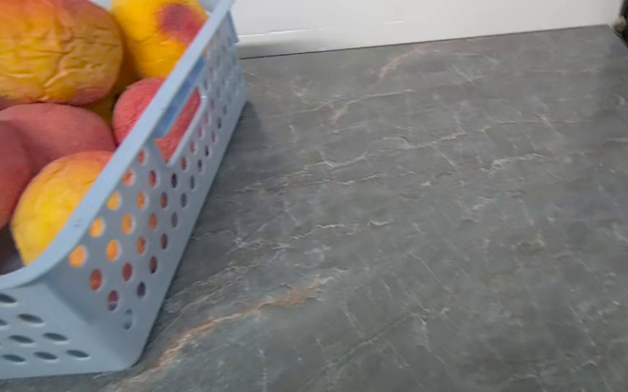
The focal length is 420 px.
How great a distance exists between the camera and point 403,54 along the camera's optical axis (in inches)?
15.76

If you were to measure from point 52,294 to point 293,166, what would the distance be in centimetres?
16.6

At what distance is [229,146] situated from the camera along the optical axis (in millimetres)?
351

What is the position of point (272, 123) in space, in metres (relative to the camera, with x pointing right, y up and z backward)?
(-0.030, 0.056, -0.362)

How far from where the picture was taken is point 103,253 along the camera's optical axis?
21.1 cm

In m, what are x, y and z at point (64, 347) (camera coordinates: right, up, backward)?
(-0.105, -0.061, -0.218)

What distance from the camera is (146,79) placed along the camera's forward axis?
31.7 centimetres

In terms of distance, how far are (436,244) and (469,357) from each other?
0.217ft

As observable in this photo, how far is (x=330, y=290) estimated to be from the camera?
23.9 cm

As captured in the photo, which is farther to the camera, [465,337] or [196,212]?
[196,212]

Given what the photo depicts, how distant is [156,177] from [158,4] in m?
0.127

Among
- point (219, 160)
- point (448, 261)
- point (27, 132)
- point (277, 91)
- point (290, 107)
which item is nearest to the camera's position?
point (448, 261)

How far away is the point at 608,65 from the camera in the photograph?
32.3 centimetres

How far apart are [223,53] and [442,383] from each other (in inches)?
10.47

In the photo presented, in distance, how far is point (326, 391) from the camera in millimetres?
203

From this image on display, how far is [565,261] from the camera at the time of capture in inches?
8.35

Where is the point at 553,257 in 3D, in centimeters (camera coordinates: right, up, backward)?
(13.5, -3.3, -21.6)

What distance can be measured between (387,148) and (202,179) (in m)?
0.127

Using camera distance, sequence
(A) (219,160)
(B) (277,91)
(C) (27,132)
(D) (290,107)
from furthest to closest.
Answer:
1. (B) (277,91)
2. (D) (290,107)
3. (A) (219,160)
4. (C) (27,132)

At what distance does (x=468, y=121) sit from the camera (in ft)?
1.026

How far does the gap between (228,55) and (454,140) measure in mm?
184

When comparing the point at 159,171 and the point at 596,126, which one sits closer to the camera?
the point at 159,171

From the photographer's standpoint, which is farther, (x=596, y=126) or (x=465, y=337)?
(x=596, y=126)
